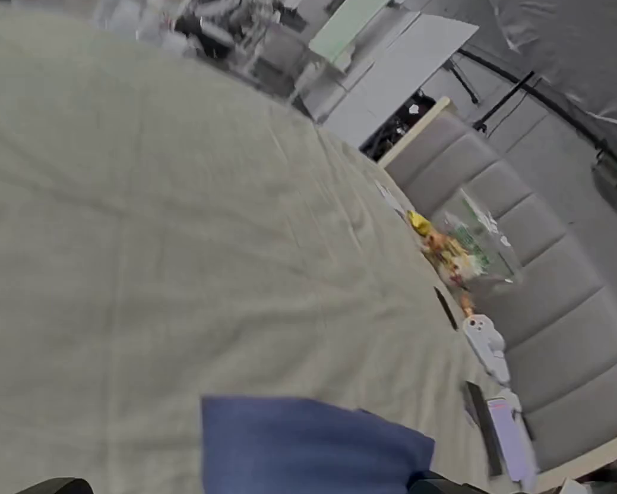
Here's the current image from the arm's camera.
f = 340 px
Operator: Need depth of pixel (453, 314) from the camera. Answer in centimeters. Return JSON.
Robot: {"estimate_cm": 69.7}
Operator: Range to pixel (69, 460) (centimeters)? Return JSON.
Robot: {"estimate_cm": 10.6}
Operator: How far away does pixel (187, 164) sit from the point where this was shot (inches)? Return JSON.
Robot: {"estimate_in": 14.3}
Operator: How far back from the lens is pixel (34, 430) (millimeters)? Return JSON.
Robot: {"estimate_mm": 103}
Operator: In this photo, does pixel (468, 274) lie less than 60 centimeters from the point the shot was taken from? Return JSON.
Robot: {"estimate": false}
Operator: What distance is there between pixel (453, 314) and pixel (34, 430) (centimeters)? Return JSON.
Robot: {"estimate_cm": 74.6}
